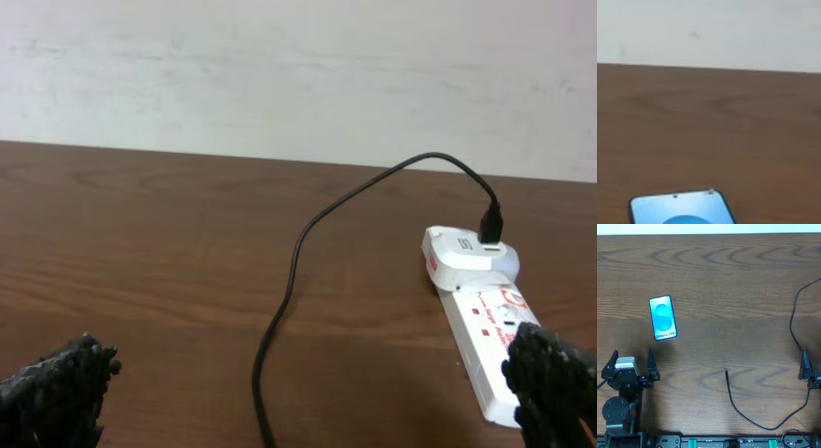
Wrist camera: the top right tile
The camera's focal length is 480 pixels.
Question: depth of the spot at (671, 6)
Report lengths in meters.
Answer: 0.580 meters

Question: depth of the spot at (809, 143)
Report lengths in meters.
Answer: 0.480 meters

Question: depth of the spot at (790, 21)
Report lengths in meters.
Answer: 0.602 meters

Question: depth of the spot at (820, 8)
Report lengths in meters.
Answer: 0.598 meters

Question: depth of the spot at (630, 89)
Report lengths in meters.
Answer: 0.550 meters

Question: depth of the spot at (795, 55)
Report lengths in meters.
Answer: 0.622 meters

